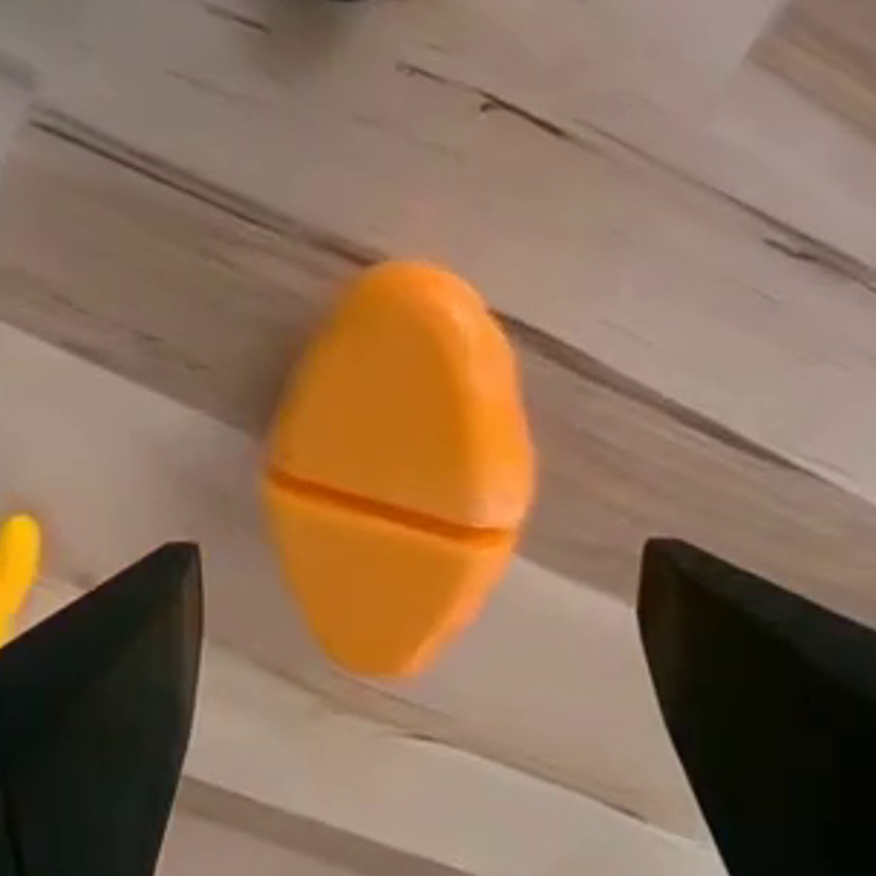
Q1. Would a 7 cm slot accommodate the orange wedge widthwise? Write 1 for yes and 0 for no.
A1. 1

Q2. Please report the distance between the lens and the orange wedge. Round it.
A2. roughly 15 cm

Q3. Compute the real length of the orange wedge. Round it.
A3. roughly 7 cm

